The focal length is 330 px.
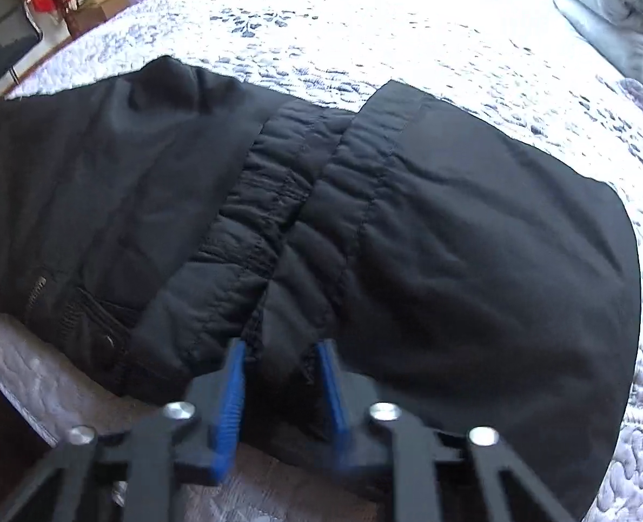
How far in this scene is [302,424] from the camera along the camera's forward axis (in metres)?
0.12

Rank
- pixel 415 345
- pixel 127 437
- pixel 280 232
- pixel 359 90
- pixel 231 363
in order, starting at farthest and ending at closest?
1. pixel 359 90
2. pixel 280 232
3. pixel 415 345
4. pixel 231 363
5. pixel 127 437

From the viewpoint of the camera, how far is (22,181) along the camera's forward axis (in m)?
0.17

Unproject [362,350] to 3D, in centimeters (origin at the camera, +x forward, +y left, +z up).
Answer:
(12.2, -1.6, -3.4)

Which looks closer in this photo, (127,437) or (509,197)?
(127,437)

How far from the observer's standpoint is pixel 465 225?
0.13 metres

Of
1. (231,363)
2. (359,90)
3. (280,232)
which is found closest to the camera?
(231,363)

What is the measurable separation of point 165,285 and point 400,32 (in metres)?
0.50

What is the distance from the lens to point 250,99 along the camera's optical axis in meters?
0.22

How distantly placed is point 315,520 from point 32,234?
250 mm

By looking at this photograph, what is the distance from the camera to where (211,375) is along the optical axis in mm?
90

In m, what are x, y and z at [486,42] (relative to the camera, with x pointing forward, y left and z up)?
(0.430, -0.300, 0.376)

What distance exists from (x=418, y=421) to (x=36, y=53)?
2567 mm

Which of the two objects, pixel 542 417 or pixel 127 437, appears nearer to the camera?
pixel 127 437

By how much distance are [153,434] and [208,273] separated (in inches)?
3.39

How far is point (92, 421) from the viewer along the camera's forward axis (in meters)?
0.15

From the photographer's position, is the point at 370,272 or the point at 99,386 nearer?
the point at 370,272

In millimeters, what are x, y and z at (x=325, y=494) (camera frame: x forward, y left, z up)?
(140, -6, -119)

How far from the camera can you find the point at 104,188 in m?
0.18

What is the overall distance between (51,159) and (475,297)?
293 millimetres

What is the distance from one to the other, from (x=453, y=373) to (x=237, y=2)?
698 millimetres

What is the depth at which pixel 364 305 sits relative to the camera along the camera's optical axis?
125 mm

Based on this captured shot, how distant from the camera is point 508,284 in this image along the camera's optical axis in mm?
122
